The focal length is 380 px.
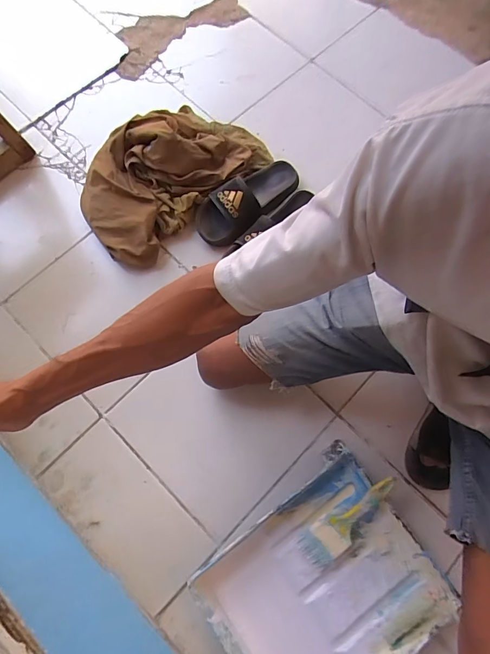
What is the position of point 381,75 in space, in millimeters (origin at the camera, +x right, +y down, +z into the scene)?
(373, -690, 1051)

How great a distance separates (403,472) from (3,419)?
2.187 feet

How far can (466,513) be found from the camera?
0.50m

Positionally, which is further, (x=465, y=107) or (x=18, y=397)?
(x=18, y=397)

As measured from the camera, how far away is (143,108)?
98.7 centimetres

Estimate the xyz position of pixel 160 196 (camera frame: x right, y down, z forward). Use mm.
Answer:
(-179, -277, 810)

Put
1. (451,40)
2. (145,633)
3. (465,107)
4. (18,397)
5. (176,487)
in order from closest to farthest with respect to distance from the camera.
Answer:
(465,107)
(18,397)
(145,633)
(176,487)
(451,40)

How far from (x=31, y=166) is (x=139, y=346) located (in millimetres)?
723

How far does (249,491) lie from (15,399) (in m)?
0.55

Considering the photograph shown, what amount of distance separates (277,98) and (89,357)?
2.873 ft

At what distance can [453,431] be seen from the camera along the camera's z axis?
22.11 inches

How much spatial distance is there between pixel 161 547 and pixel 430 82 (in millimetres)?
1308

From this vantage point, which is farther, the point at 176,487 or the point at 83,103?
the point at 83,103

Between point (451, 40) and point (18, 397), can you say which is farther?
point (451, 40)

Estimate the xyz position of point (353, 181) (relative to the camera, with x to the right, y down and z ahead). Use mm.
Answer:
(75, -100, 265)

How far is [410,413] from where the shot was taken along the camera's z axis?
2.459ft

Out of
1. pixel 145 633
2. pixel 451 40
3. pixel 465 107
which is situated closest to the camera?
pixel 465 107

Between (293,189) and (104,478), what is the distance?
0.70 meters

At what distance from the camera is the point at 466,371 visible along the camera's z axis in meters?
0.47

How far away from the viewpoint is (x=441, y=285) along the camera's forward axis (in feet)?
0.97

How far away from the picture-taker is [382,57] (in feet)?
3.43

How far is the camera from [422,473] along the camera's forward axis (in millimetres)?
711

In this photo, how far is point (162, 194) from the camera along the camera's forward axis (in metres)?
0.81
